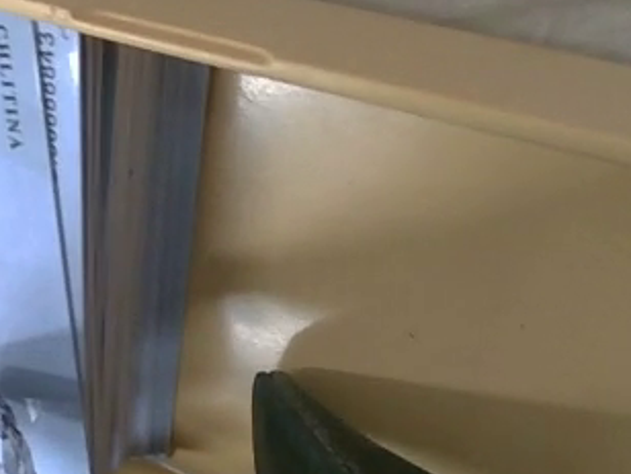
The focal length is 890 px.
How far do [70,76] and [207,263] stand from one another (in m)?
0.05

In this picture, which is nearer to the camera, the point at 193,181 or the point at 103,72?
the point at 103,72

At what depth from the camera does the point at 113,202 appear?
132 mm

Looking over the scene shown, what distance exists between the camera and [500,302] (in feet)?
0.45

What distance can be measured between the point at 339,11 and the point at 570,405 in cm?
6.5

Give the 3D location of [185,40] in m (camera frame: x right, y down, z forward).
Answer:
(-0.014, -0.021, 0.097)

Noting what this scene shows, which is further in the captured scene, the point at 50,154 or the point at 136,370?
the point at 136,370

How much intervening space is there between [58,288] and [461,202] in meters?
0.06

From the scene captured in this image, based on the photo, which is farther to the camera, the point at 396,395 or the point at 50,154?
the point at 396,395

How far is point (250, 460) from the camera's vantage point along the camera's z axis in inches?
6.46

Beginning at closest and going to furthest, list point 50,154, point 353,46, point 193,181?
point 353,46 < point 50,154 < point 193,181

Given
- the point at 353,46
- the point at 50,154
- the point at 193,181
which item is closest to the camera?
the point at 353,46

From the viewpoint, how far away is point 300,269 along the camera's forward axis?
0.484 feet

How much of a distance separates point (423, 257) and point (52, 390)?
2.43 inches

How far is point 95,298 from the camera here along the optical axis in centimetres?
13.3

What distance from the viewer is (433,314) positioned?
0.461 feet

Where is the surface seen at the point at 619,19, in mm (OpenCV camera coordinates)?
(36, -27, 123)

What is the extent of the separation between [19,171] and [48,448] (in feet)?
0.16

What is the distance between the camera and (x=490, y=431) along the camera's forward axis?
14.3 centimetres

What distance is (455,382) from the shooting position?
0.468 ft

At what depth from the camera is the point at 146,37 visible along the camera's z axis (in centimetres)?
9.8

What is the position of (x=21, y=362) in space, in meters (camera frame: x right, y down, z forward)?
(-0.048, 0.020, 0.140)

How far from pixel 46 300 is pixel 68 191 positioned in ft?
0.06
